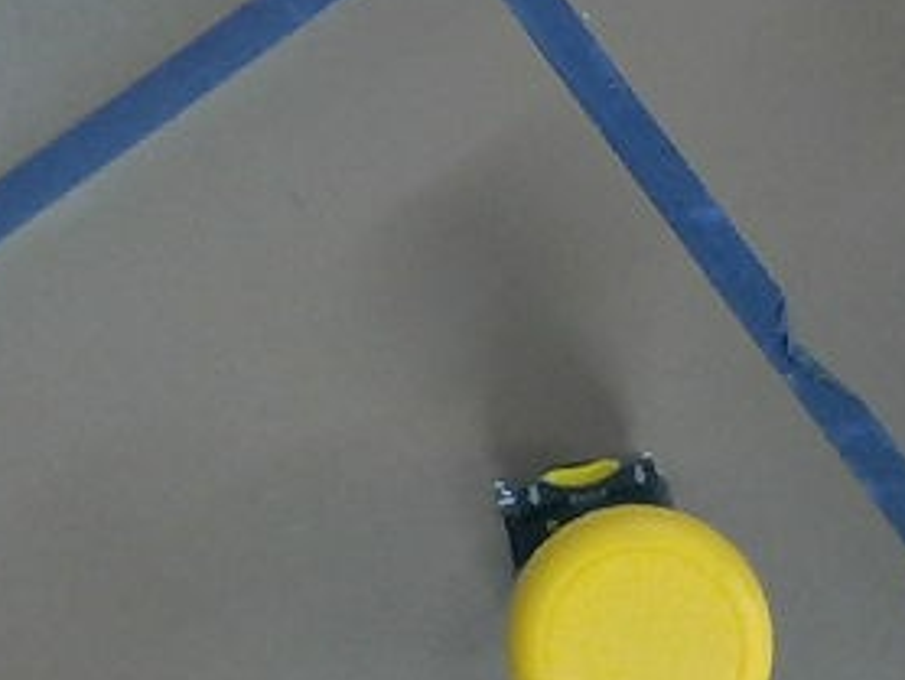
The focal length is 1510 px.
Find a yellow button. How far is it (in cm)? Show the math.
Pixel: (642, 632)
Edges: (509, 642), (773, 642)
Size in the image = 773 − 509 = 264 px
Actual size ≈ 4.5 cm
Distance = focal length × actual size ÷ size in the image = 1510 × 4.5 ÷ 264 = 25.7 cm
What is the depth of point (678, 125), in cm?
33.6
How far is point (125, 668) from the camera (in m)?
0.347
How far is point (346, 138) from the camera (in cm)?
34.0
